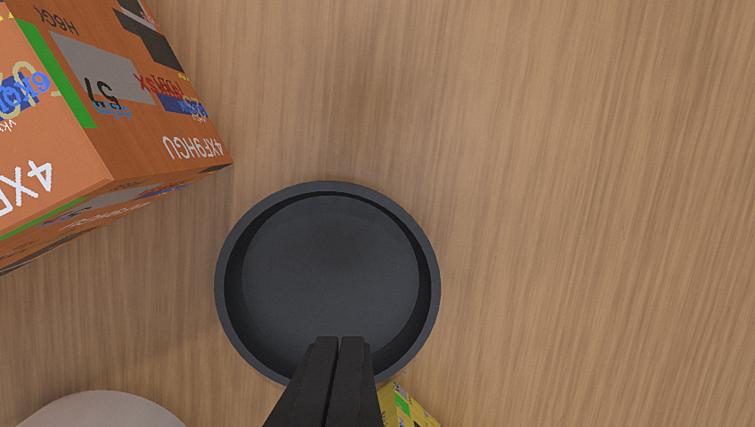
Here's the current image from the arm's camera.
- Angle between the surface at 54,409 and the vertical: 4°
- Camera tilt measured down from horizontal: 79°
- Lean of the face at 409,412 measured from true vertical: 0°
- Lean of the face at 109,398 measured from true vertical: 5°
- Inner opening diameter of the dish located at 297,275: 2.9 inches
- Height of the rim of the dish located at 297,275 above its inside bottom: 0.4 inches
